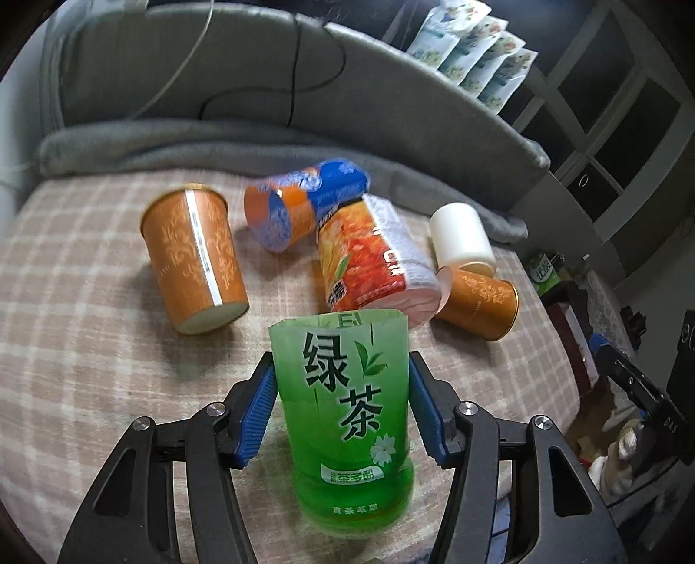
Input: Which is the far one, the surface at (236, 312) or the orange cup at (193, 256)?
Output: The surface at (236, 312) is deeper.
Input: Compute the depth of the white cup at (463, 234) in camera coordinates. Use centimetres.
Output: 28.0 centimetres or so.
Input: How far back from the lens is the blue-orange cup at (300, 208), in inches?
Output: I'd estimate 7.8 inches.
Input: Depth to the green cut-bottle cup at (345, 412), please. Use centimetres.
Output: 8.9 centimetres.
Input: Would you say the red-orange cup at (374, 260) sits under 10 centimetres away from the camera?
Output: No
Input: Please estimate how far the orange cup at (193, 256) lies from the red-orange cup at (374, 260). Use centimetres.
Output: 11.0 centimetres
